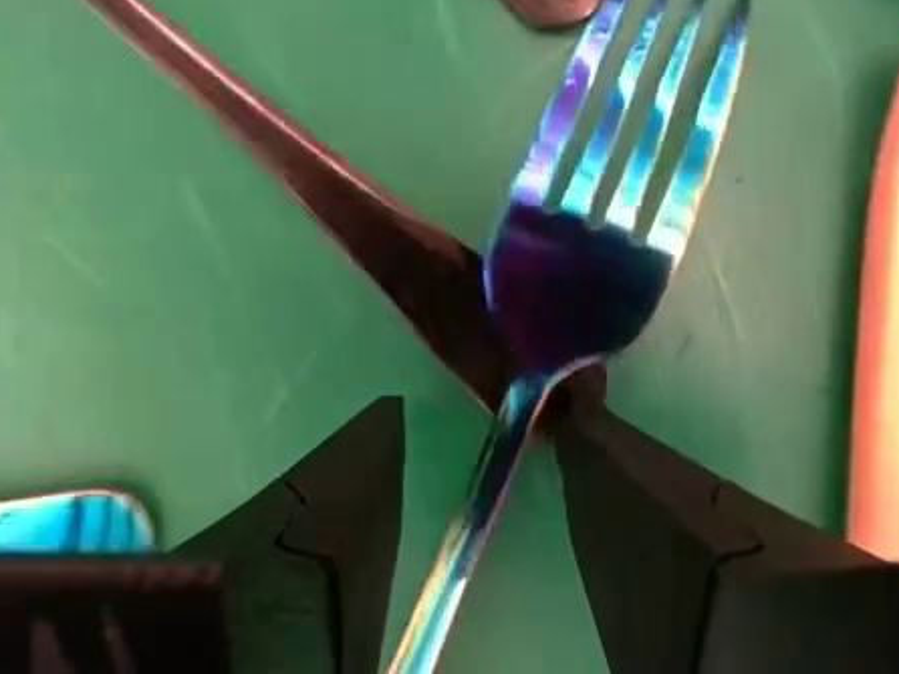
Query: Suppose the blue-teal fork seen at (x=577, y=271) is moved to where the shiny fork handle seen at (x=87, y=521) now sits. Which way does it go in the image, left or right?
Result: left
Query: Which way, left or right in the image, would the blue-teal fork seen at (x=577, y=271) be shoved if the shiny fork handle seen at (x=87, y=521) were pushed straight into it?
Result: right
